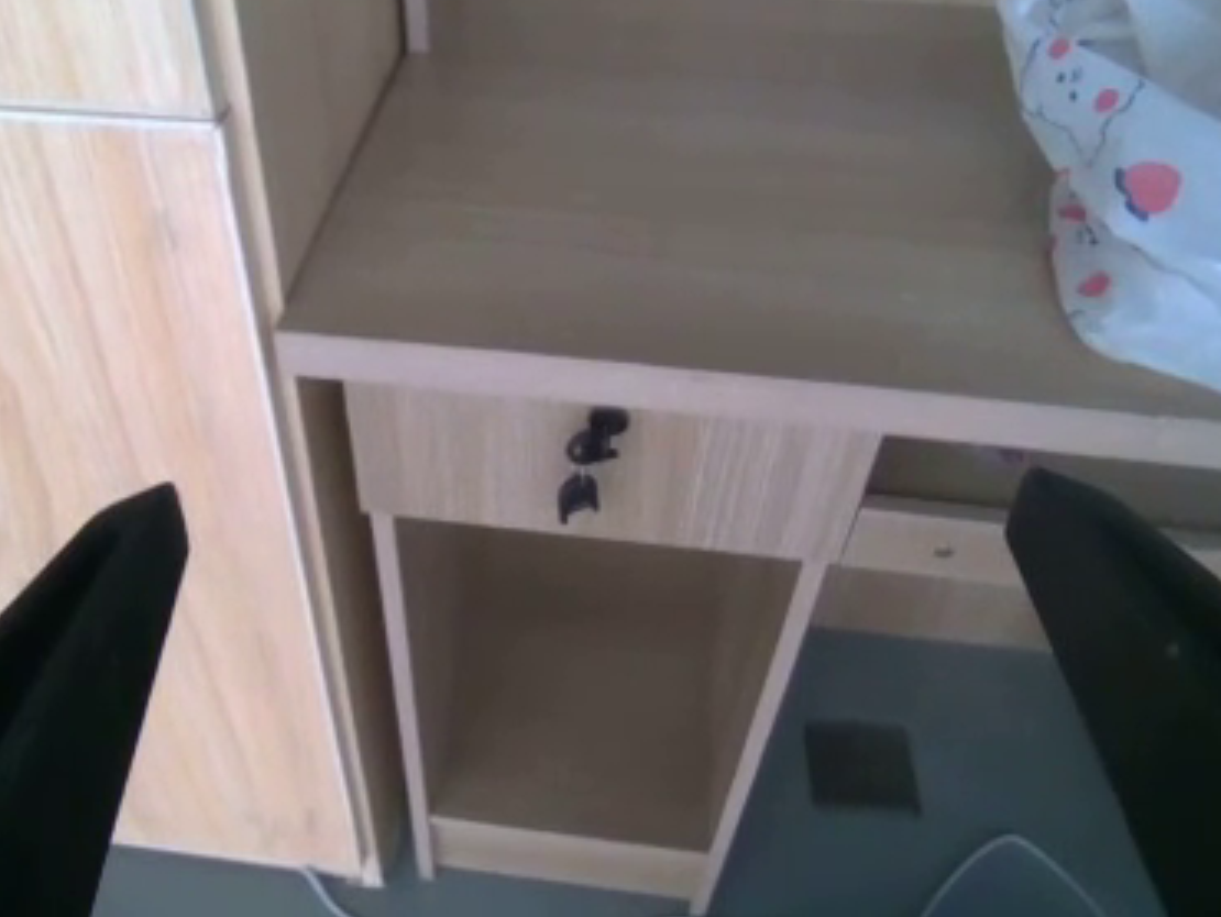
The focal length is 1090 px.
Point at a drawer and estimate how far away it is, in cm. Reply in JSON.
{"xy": [724, 486], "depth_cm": 62.2}
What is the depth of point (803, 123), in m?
0.710
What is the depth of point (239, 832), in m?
0.984
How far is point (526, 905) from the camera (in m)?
1.082
